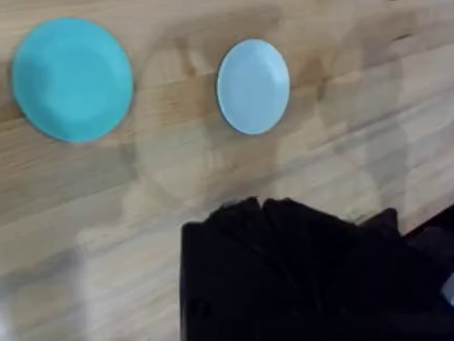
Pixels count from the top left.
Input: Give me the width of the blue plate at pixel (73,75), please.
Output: 11.4 centimetres
